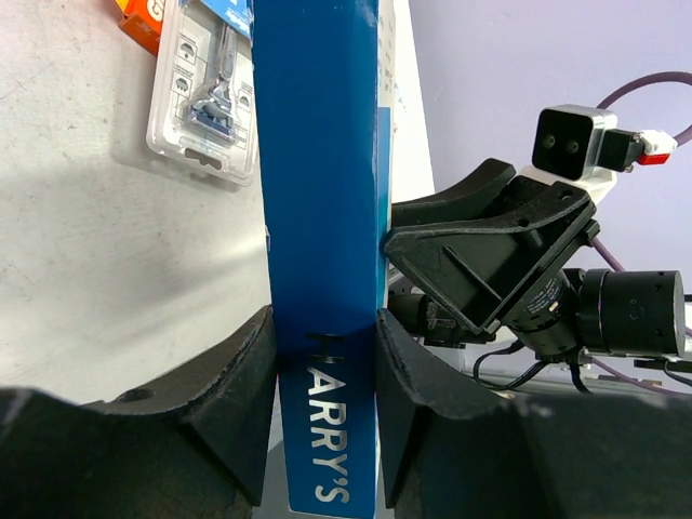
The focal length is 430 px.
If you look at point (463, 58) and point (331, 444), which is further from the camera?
point (463, 58)

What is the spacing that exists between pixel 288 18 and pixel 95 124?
0.844 feet

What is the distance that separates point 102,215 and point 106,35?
13.1cm

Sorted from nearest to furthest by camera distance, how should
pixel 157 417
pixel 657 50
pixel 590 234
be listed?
pixel 157 417 → pixel 590 234 → pixel 657 50

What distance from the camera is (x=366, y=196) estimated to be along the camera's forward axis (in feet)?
0.38

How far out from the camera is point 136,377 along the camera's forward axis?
1.044 feet

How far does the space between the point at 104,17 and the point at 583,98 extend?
0.68m

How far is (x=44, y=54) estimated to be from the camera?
0.27m

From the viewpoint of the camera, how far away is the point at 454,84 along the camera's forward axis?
0.78 meters

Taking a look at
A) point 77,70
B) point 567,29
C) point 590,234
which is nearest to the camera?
point 590,234

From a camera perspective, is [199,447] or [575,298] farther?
[575,298]

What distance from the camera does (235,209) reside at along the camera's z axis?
0.40 meters

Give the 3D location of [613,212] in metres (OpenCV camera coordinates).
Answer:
(0.453, -0.087, 0.707)

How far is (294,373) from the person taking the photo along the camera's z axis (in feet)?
0.45

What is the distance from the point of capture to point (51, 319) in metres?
0.27

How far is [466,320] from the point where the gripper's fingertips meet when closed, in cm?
12.4

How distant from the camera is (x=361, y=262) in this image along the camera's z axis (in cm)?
12.2

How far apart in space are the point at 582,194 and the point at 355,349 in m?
0.18

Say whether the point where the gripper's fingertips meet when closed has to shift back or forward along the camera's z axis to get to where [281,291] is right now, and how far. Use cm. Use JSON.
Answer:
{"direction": "back", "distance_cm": 2.2}

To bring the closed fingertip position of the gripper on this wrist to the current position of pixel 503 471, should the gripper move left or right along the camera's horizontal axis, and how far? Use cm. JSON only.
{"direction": "right", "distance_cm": 1.9}

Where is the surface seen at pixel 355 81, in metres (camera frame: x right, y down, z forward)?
(0.003, -0.045, 0.105)

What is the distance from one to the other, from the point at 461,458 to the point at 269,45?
0.10m

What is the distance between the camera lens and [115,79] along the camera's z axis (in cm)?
30.9

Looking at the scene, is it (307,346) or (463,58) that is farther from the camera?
(463,58)

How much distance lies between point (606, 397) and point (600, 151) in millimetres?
278

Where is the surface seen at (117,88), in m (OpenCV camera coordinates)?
(-0.167, -0.130, 0.310)

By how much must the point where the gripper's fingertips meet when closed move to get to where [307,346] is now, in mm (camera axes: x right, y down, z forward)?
(-6, 8, -17)
